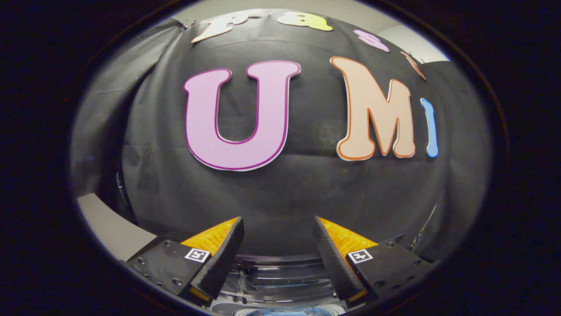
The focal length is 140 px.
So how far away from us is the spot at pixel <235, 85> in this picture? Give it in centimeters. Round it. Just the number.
29
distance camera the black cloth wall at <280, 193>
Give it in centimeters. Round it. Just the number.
32
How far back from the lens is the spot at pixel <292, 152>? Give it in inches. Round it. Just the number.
12
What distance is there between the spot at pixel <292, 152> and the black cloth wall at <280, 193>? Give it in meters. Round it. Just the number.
0.11
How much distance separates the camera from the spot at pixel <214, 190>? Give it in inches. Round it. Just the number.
13
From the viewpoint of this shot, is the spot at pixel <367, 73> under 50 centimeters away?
Yep
